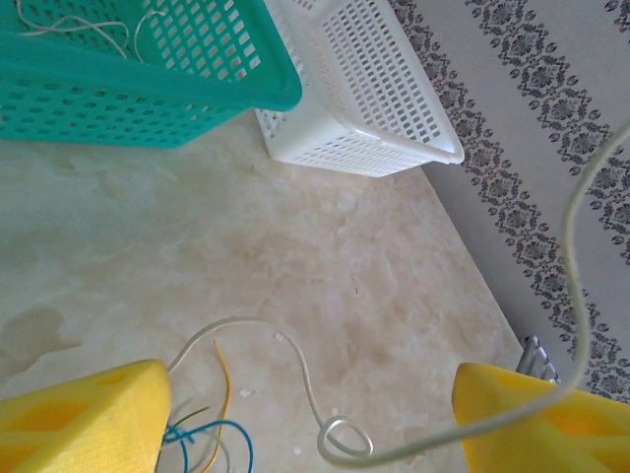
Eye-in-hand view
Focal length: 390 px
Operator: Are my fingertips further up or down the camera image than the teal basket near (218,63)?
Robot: down
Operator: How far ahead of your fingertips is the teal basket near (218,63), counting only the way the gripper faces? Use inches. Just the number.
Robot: 9.7
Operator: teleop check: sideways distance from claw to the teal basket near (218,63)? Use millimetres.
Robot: 70 to the left
